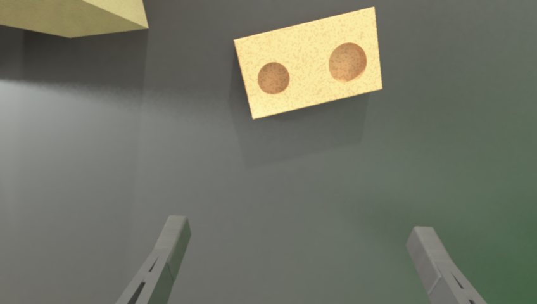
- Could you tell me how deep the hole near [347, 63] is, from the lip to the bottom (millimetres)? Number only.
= 9
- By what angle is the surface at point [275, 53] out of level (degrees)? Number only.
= 0
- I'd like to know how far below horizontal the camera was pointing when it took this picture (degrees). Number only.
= 73
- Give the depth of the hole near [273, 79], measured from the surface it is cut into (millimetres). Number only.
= 10
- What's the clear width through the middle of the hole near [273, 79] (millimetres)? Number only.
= 18
